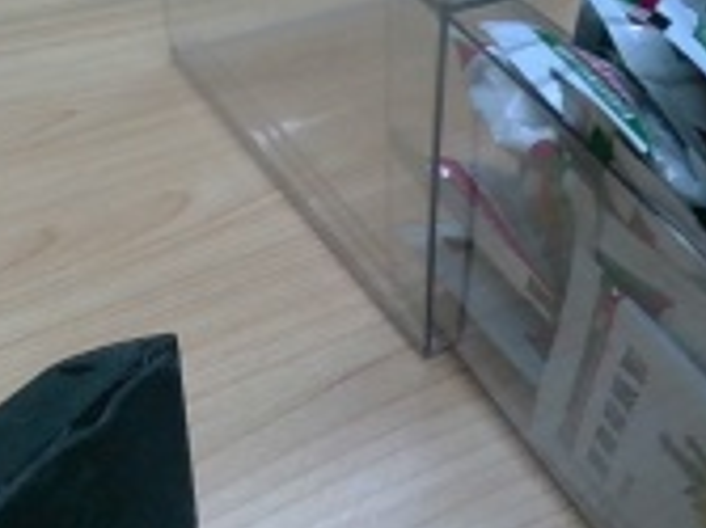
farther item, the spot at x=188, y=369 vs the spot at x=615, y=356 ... the spot at x=188, y=369
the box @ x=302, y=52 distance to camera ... 10.2 in
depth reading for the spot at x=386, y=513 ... 8.9 in
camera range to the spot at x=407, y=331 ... 10.4 in
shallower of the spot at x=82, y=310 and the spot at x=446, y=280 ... the spot at x=446, y=280
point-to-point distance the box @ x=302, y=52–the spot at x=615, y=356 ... 5.0 in
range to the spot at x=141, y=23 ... 15.6 in
